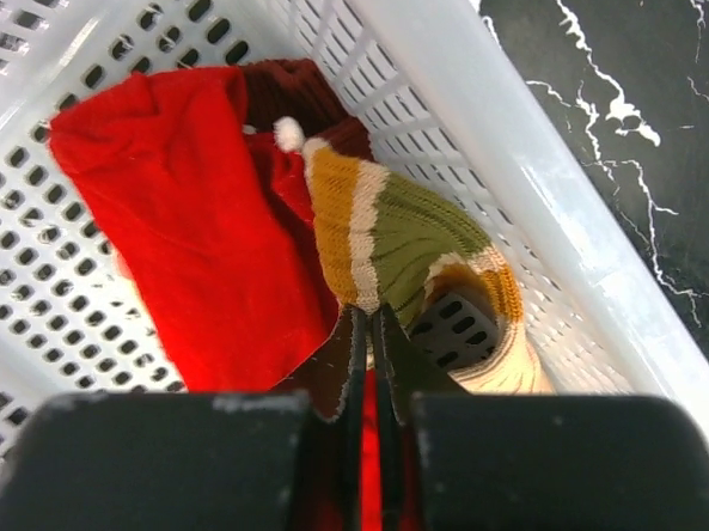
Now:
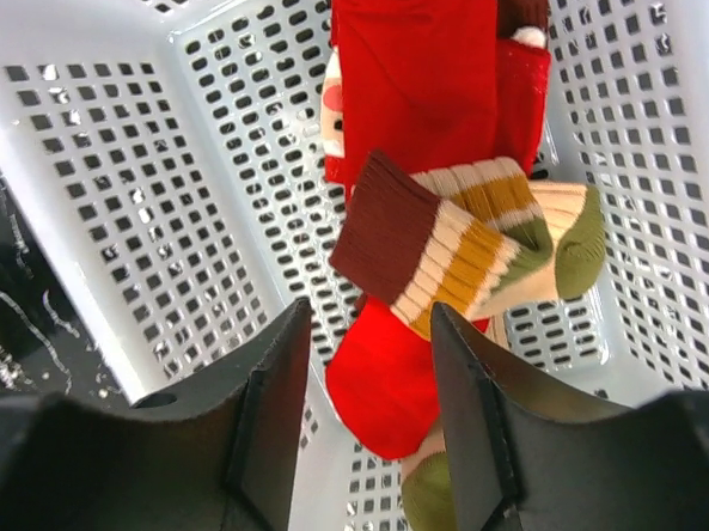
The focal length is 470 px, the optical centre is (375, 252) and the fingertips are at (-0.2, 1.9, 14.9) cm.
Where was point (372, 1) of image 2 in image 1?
[85, 153]
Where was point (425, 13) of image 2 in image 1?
[141, 149]
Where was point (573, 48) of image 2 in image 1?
[380, 115]
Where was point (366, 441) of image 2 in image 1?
out of view
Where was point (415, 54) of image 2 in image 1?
[165, 200]
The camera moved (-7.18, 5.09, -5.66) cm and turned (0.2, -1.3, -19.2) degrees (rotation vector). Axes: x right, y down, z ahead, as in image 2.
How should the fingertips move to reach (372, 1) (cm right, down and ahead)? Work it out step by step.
Match in image 1: (85, 153)
Lens distortion: small
Corrected for the turn = (85, 153) rotated by (-0.2, 1.3, 19.2) degrees = (147, 69)
Parallax in x = 147 - 372 = -225 px
Pixels from centre = 147 - 375 = -228 px
Depth = (focal length · move right - pixels from centre · move ahead) / parallax = (470 · (-7.18) - (-228) · (-5.66)) / (-225) = (-3374.6 - 1290.48) / (-225) = -4665.08 / (-225) = 20.7 cm
Right of the camera = (x - centre x) · depth / focal length = (372 - 375) · 20.7 / 470 = -0.1 cm
Down from the camera = (y - centre y) · depth / focal length = (1 - 252) · 20.7 / 470 = -11.1 cm
From the fingertips = (right, down, depth) - fingertips = (-0.1, -11.1, 20.7) - (-0.2, 1.9, 14.9) = (0.1, -13.0, 5.8) cm
If I closed now, would that point be between the fingertips? no
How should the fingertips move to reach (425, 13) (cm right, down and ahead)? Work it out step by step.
Match in image 1: (141, 149)
Lens distortion: small
Corrected for the turn = (141, 149) rotated by (-0.2, 1.3, 19.2) degrees = (200, 83)
Parallax in x = 200 - 425 = -225 px
Pixels from centre = 200 - 375 = -175 px
Depth = (focal length · move right - pixels from centre · move ahead) / parallax = (470 · (-7.18) - (-175) · (-5.66)) / (-225) = (-3374.6 - 990.5) / (-225) = -4365.1 / (-225) = 19.4 cm
Right of the camera = (x - centre x) · depth / focal length = (425 - 375) · 19.4 / 470 = 2.1 cm
Down from the camera = (y - centre y) · depth / focal length = (13 - 252) · 19.4 / 470 = -9.9 cm
From the fingertips = (right, down, depth) - fingertips = (2.1, -9.9, 19.4) - (-0.2, 1.9, 14.9) = (2.3, -11.8, 4.5) cm
If I closed now, would that point be between the fingertips? no
